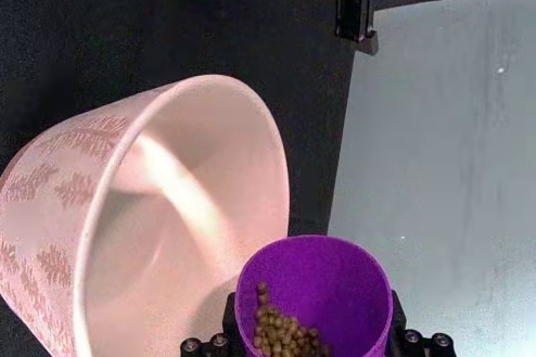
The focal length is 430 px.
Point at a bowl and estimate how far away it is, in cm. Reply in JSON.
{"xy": [262, 122], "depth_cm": 20.4}
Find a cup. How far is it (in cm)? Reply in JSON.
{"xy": [313, 292], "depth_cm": 17.0}
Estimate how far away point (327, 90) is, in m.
0.484
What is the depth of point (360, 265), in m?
0.158
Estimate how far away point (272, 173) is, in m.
0.224
